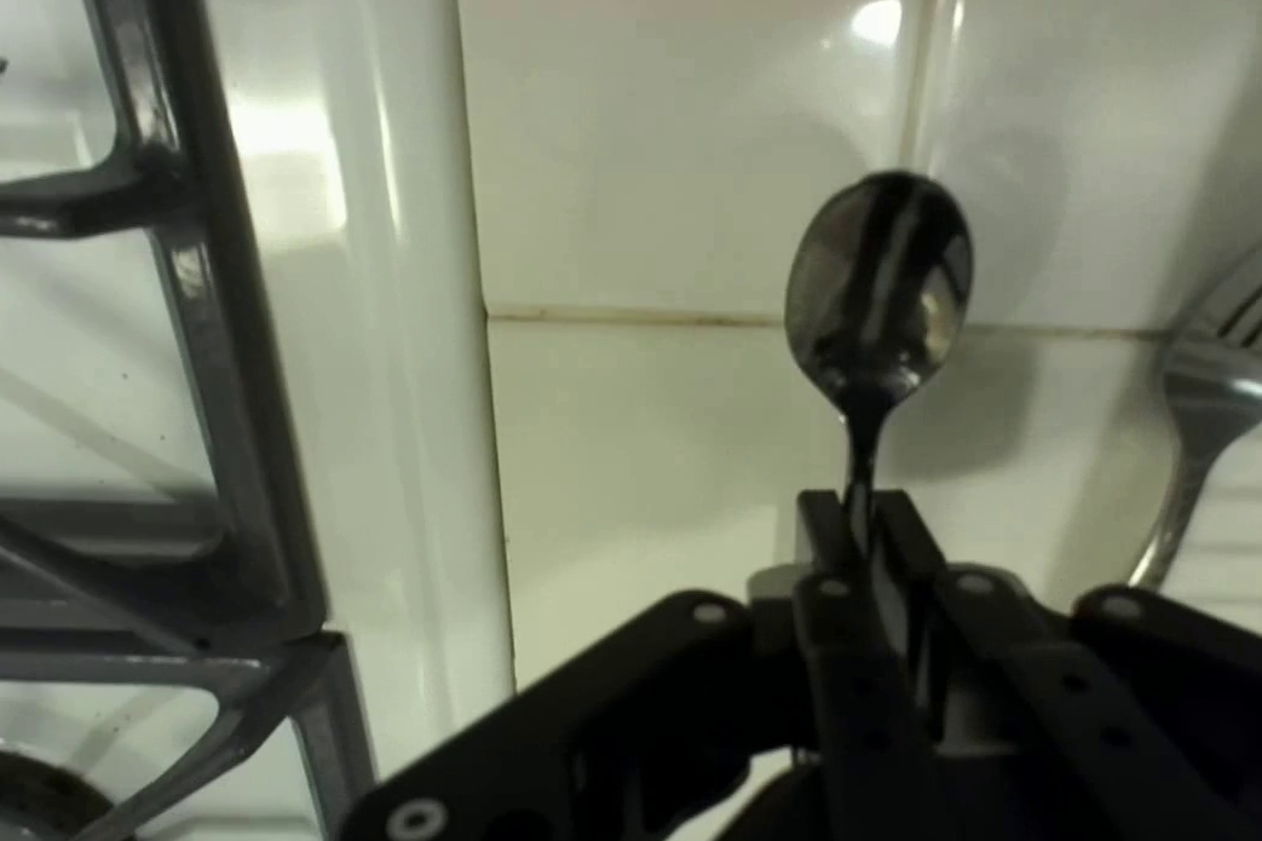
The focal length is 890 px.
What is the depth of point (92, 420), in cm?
22.8
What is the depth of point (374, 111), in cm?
16.0
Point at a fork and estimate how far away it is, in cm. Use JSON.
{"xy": [1227, 382], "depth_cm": 18.1}
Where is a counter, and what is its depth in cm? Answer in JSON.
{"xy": [632, 472], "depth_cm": 19.8}
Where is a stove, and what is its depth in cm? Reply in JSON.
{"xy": [415, 398], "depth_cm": 19.0}
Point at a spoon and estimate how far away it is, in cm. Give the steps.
Position in the image: (883, 278)
Opposite edges: (784, 323), (927, 381)
Size in pixels = √((927 - 784)² + (381 - 323)²) = 154 px
Actual size ≈ 2.8 cm
Depth = focal length × actual size / size in pixels = 890 × 2.8 / 154 = 16.2 cm
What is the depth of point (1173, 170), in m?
0.164
